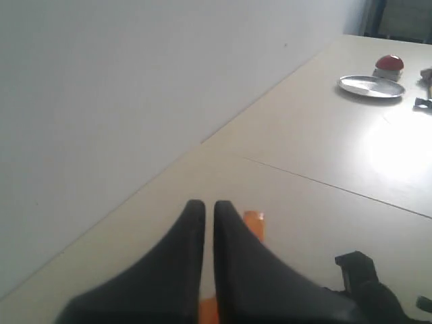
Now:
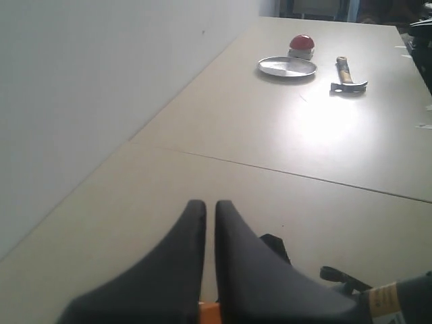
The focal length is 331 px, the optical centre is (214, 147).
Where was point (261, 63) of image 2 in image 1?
[342, 81]
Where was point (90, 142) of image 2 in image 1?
[168, 140]
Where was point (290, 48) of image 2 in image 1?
[376, 68]
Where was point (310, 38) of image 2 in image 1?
[399, 59]
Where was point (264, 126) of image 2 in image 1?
[341, 145]
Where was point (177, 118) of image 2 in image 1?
[250, 127]
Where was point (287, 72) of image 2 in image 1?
[371, 92]
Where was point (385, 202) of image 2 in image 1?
out of view
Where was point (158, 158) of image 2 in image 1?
[228, 163]
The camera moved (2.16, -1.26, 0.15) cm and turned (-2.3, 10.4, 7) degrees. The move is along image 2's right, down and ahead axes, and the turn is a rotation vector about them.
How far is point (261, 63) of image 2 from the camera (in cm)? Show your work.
In image 1: (342, 81)
Lens distortion: small
Without the rotation = (342, 81) rotated by (2.3, -10.4, -7) degrees = (269, 60)
Shift in x = 269 - 261 = 8 px, too small to triangulate
Depth by eye: about 109.3 cm
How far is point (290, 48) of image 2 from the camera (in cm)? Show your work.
In image 1: (376, 68)
Lens distortion: small
Without the rotation = (376, 68) rotated by (2.3, -10.4, -7) degrees = (298, 45)
Shift in x = 298 - 290 = 8 px, too small to triangulate
Depth by eye: about 117.2 cm
